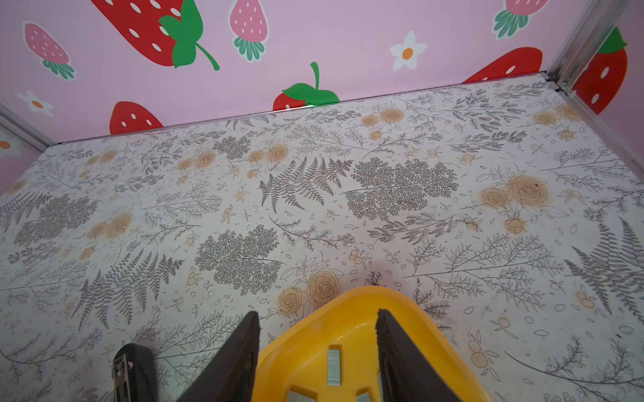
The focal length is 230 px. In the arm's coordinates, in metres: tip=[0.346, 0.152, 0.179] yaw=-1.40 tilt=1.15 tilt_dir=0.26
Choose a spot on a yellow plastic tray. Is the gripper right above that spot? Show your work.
Yellow plastic tray: pixel (291, 364)
Spot straight below the gripper: (348, 358)
Gap right in the image ≈ -0.053 m
Gap up in the image ≈ -0.004 m
Image right, in the arm's axes = (cos(yaw), sin(yaw)) = (cos(-1.40), sin(-1.40)) = (0.170, -0.985)
Image up, in the arm's axes = (-sin(yaw), cos(yaw)) = (0.985, 0.170)
Move = gap right × image right + gap up × image up = -0.053 × (0.170, -0.985) + (-0.004) × (0.985, 0.170) = (-0.013, 0.052) m
Goal = tip + move = (0.346, 0.152) + (-0.013, 0.052) = (0.333, 0.204) m
Distance to move = √((-0.013)² + 0.052²) = 0.054 m
Lined up (within 0.02 m)? 0.054 ≥ 0.02, so no
